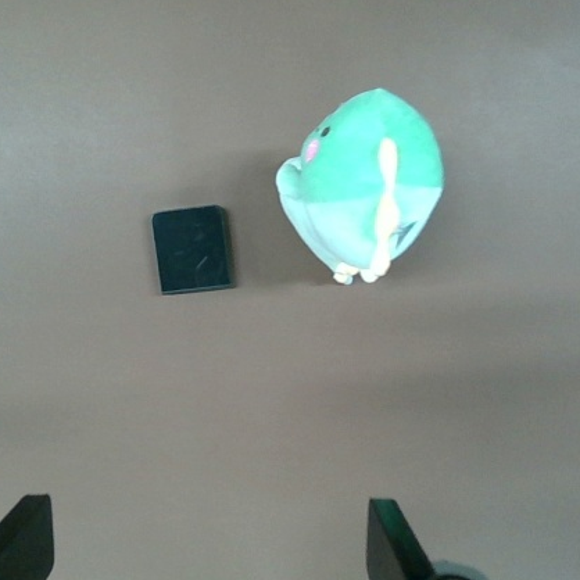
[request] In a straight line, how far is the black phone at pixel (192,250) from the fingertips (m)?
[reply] Close to 0.40 metres.
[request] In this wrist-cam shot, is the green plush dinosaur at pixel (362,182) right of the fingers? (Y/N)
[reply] Y
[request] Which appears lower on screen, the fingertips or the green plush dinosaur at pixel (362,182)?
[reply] The fingertips are lower in the camera image.
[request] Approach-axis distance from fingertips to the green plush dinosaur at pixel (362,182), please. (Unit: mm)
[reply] Close to 218 millimetres.
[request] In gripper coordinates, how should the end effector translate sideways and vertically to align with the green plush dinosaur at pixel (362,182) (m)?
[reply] Shift 0.09 metres to the right and 0.13 metres up.
